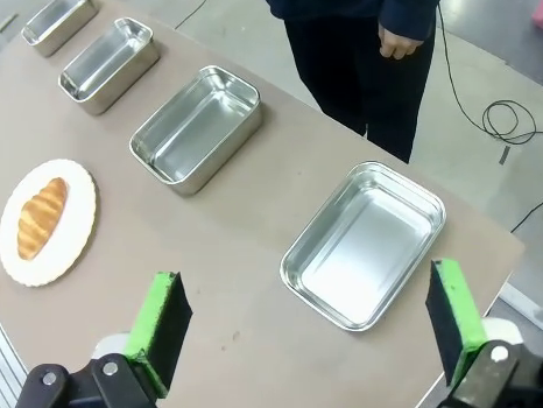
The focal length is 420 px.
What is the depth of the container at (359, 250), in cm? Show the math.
Real span: about 18.5 cm
Edges: (315, 309), (410, 181)
Span in the image = sqrt((410 - 315)^2 + (309 - 181)^2) = 159 px
Depth = focal length * real span / span in the image = 420 * 18.5 / 159 = 48.9 cm
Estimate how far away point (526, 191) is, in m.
1.357
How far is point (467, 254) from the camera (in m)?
0.485
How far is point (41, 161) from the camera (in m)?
0.672
